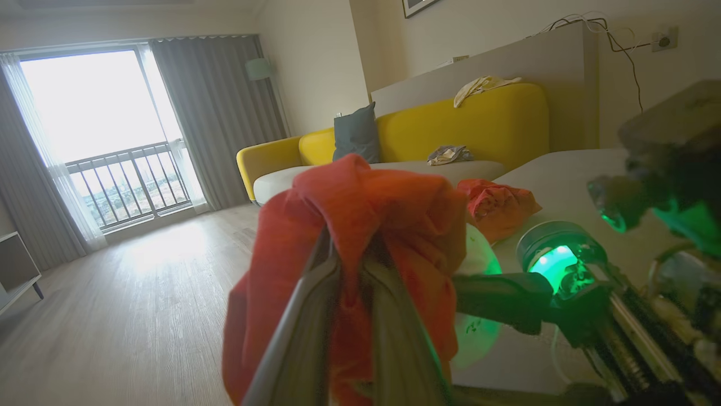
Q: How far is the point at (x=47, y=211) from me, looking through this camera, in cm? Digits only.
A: 243.3
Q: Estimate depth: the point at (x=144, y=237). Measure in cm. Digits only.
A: 284.0
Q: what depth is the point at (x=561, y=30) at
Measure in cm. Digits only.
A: 118.9
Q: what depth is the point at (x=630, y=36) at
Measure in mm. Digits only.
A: 1069
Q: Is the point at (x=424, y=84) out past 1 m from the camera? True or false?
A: true
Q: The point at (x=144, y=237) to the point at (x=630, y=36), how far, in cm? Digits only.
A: 394.7
